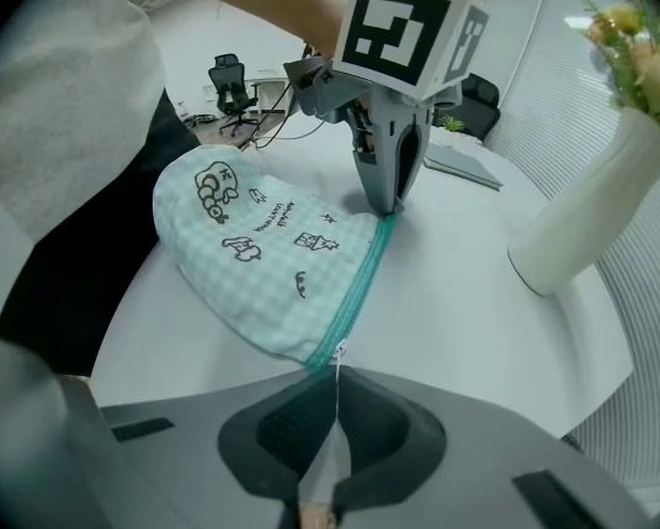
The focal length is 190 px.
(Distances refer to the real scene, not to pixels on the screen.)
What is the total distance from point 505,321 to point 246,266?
0.22 m

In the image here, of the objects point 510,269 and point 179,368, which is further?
point 510,269

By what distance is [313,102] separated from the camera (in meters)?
0.13

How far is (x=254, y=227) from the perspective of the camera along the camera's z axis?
0.12 m

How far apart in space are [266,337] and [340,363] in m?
0.05

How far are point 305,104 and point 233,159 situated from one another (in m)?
0.09

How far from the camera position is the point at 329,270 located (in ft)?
0.39

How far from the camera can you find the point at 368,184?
0.557 feet

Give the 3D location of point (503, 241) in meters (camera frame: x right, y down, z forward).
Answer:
(0.247, -0.037, 0.205)

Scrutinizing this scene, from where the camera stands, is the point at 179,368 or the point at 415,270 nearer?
the point at 179,368

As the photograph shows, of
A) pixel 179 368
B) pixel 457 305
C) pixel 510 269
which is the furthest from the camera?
pixel 510 269

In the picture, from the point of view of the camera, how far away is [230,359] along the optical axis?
0.10m

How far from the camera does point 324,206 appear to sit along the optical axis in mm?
168

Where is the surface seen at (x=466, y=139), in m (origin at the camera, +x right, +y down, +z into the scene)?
(0.587, -0.560, 0.620)

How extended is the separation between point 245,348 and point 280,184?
0.15 metres

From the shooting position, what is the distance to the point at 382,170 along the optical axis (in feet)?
0.47

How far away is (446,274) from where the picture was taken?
158 millimetres

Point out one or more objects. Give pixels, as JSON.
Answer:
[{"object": "teal zip band", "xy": [366, 276]}]
